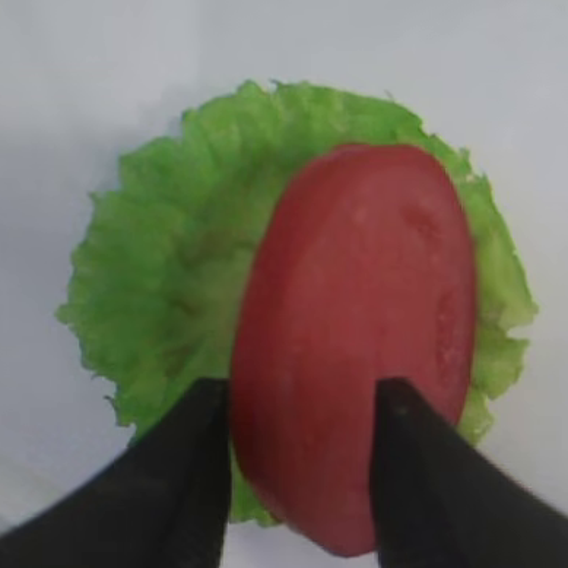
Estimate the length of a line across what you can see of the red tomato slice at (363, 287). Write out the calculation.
True size ≈ 7.0 cm
Endpoints: (323, 548), (385, 146)
Size in the image = √((385 − 323)² + (548 − 146)²) = 407 px
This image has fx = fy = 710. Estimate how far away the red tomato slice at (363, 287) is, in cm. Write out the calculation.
Depth = focal length × true size ÷ size in the image = 710 × 7.0 ÷ 407 = 12.2 cm
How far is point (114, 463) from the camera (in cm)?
8.8
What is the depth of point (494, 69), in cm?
18.7
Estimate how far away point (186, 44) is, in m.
0.201
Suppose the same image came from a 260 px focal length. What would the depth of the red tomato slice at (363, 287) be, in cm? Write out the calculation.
Depth = focal length × true size ÷ size in the image = 260 × 7.0 ÷ 407 = 4.5 cm
